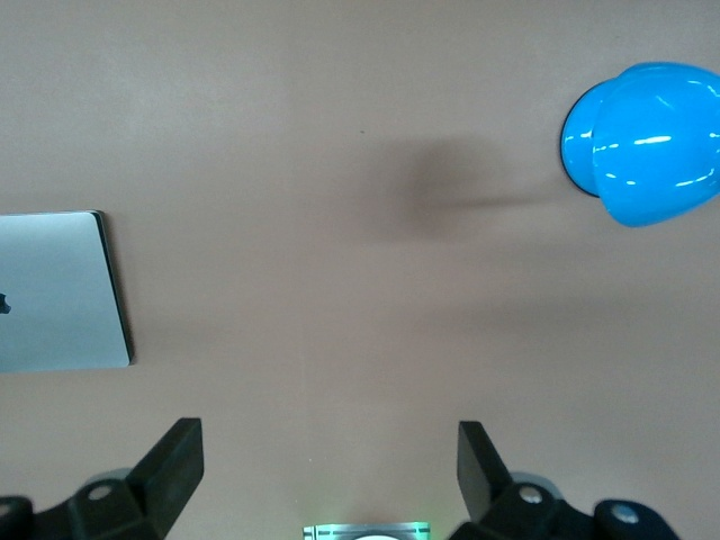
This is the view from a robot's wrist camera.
Which of these two is further from the camera: the spot at x=171, y=330, the spot at x=492, y=504?
a: the spot at x=171, y=330
b: the spot at x=492, y=504
=> a
Give me the depth of the spot at x=230, y=501.
a: 153.0 centimetres
b: 65.4 centimetres
c: 100.1 centimetres
=> b
What's the depth of the spot at x=639, y=356 in this frame?
a: 27.7 centimetres
b: 60.2 centimetres
c: 130.7 centimetres
=> b
Not the pixel distance, the real one: how far is the spot at x=171, y=330 from the spot at x=631, y=29?
a: 232.6 centimetres
b: 125.1 centimetres
c: 67.3 centimetres
d: 432.5 centimetres
=> c
For this image, determine the depth of the spot at x=631, y=29.
a: 49.5 centimetres
b: 101.4 centimetres
=> a
Estimate the camera's range to the spot at x=252, y=140.
a: 27.8 centimetres
b: 51.9 centimetres
=> b
